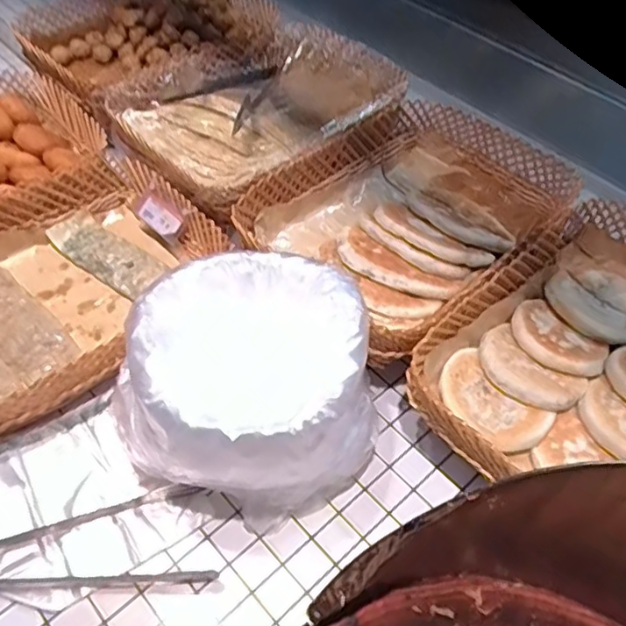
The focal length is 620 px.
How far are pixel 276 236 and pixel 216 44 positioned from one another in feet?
1.064

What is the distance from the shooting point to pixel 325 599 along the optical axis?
48.1 cm

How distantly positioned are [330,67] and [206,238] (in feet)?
1.170

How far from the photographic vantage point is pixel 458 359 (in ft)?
2.205

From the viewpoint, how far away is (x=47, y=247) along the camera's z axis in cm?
77.9

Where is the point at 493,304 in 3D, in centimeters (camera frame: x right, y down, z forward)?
(20.4, -0.9, 69.6)

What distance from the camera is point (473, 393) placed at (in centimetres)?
65.2

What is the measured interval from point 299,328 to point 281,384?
61mm

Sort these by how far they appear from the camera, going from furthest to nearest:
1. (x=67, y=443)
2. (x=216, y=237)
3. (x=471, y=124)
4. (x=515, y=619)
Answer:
(x=471, y=124), (x=216, y=237), (x=67, y=443), (x=515, y=619)

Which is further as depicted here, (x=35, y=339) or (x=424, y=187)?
(x=424, y=187)

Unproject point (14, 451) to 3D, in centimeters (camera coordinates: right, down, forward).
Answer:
(-32.3, 14.9, 66.6)

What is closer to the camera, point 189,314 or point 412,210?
point 189,314

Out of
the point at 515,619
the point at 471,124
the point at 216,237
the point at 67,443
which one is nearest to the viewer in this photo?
the point at 515,619

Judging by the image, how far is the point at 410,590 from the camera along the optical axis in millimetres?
543

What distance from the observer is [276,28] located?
37.07 inches

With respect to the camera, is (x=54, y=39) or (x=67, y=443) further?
(x=54, y=39)

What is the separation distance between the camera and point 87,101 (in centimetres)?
80.7

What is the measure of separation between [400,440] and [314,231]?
0.282m

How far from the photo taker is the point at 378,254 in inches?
29.16

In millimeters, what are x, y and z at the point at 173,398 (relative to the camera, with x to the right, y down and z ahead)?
(-117, 72, 517)

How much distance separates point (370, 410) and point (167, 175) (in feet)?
1.238

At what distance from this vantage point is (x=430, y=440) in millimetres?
706

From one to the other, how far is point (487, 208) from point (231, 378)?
1.637ft
